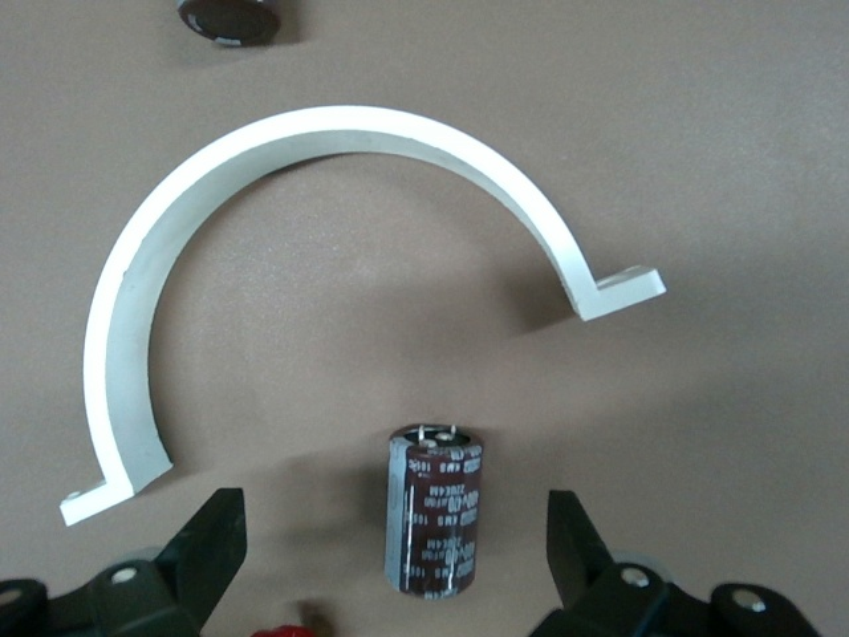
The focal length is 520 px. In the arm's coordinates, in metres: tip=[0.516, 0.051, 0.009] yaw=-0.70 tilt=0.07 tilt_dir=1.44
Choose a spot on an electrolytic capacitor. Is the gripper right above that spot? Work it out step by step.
Electrolytic capacitor: pixel (434, 512)
Spot straight below the gripper: (396, 518)
Gap right in the image ≈ 0.013 m
Gap up in the image ≈ 0.007 m
Image right, in the arm's axes = (cos(yaw), sin(yaw)) = (cos(-0.70), sin(-0.70)) = (0.765, -0.644)
Image up, in the arm's axes = (-sin(yaw), cos(yaw)) = (0.644, 0.765)
Move = gap right × image right + gap up × image up = 0.013 × (0.765, -0.644) + 0.007 × (0.644, 0.765) = (0.014, -0.003) m
Goal = tip + move = (0.516, 0.051) + (0.014, -0.003) = (0.530, 0.048) m
Length of the move = √(0.014² + (-0.003)²) = 0.014 m
Lined up (within 0.02 m)? 0.014 < 0.02, so yes
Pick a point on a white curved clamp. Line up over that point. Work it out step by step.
White curved clamp: pixel (330, 132)
Spot straight below the gripper: (396, 518)
Gap right in the image ≈ -0.016 m
Gap up in the image ≈ 0.120 m
Image right, in the arm's axes = (cos(yaw), sin(yaw)) = (cos(-0.70), sin(-0.70)) = (0.765, -0.644)
Image up, in the arm's axes = (-sin(yaw), cos(yaw)) = (0.644, 0.765)
Move = gap right × image right + gap up × image up = -0.016 × (0.765, -0.644) + 0.120 × (0.644, 0.765) = (0.065, 0.102) m
Goal = tip + move = (0.516, 0.051) + (0.065, 0.102) = (0.581, 0.153) m
Length of the move = √(0.065² + 0.102²) = 0.121 m
Lined up to begin with (within 0.02 m)? 0.121 ≥ 0.02, so no
